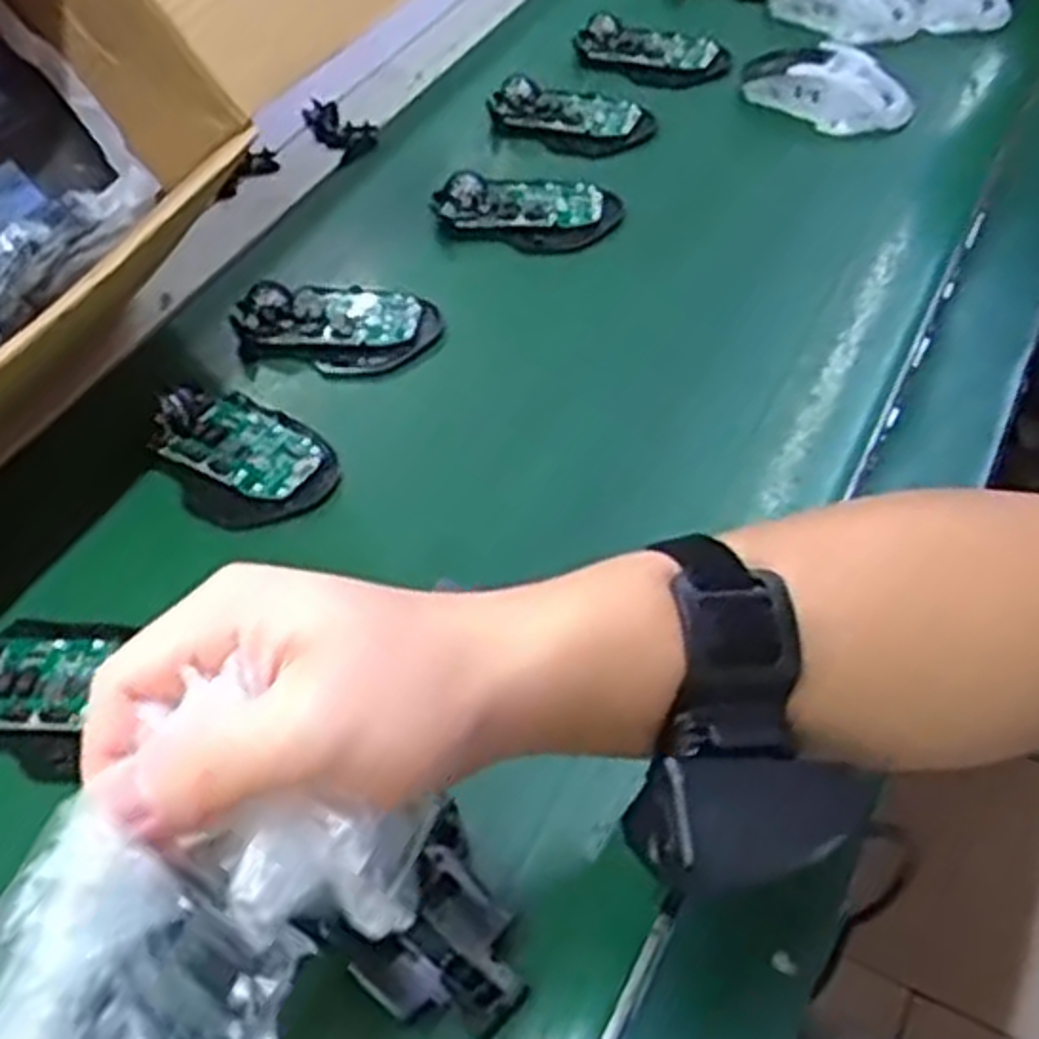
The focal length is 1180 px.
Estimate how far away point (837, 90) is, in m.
0.782
